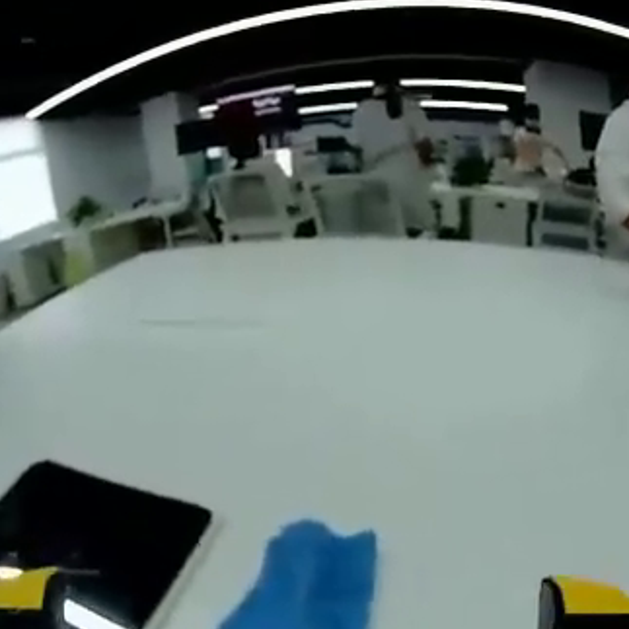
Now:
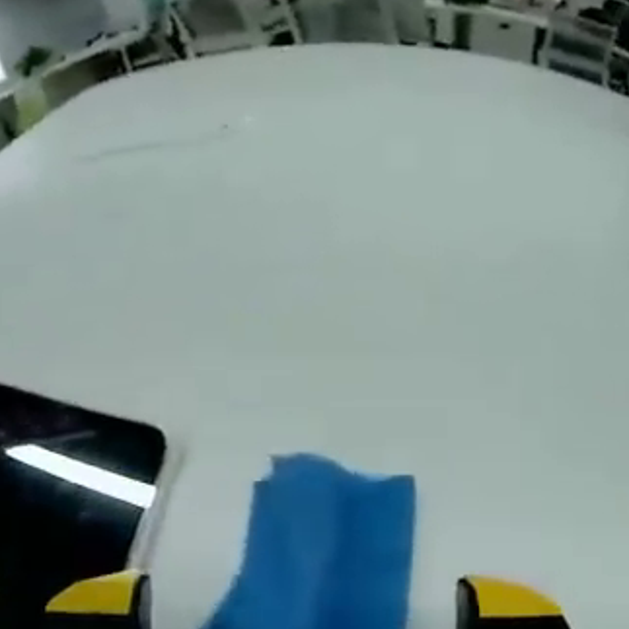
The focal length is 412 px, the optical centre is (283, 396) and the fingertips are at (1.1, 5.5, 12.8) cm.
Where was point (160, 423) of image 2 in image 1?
[207, 505]
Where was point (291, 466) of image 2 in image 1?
[295, 527]
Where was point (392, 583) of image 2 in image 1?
[358, 597]
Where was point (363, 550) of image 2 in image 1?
[339, 576]
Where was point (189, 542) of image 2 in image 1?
[218, 577]
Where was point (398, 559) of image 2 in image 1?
[363, 586]
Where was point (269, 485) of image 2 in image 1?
[278, 540]
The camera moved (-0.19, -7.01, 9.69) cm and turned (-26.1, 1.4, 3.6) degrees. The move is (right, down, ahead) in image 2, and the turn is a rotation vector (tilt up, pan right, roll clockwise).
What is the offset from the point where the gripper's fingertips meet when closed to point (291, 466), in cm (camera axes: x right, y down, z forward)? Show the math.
In image 1: (295, 527)
Lens distortion: small
With the camera's turn undone = (295, 527) rotated by (26.1, -1.4, -3.6) degrees = (287, 334)
Parallax in y = 334 − 466 = -132 px
Pixels from centre = 334 − 396 = -62 px
Depth = (focal length × move down − pixels from centre × move ahead) / parallax = (412 × (-7.01) − (-62) × 9.69) / (-132) = (-2888.12 − (-600.78)) / (-132) = -2287.34 / (-132) = 17.3 cm
Right of the camera = (x − centre x) × depth / focal length = (291 − 283) × 17.3 / 412 = 0.3 cm
Down from the camera = (y − centre y) × depth / focal length = (466 − 396) × 17.3 / 412 = 2.9 cm
Offset = (right, down, depth) − fingertips = (0.3, 2.9, 17.3) − (1.1, 5.5, 12.8) = (-0.8, -2.6, 4.5) cm
Between the fingers? no
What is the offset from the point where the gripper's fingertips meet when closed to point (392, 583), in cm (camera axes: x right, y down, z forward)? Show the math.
In image 1: (358, 597)
Lens distortion: large, but it has little effect on this depth
With the camera's turn undone = (358, 597) rotated by (26.1, -1.4, -3.6) degrees = (346, 391)
Parallax in y = 391 − 583 = -192 px
Pixels from centre = 391 − 396 = -5 px
Depth = (focal length × move down − pixels from centre × move ahead) / parallax = (412 × (-7.01) − (-5) × 9.69) / (-192) = (-2888.12 − (-48.45)) / (-192) = -2839.67 / (-192) = 14.8 cm
Right of the camera ≈ 4.3 cm
Down from the camera ≈ 7.4 cm
Offset = (right, down, depth) − fingertips = (4.3, 7.4, 14.8) − (1.1, 5.5, 12.8) = (3.2, 1.9, 2.0) cm
Between the fingers? no
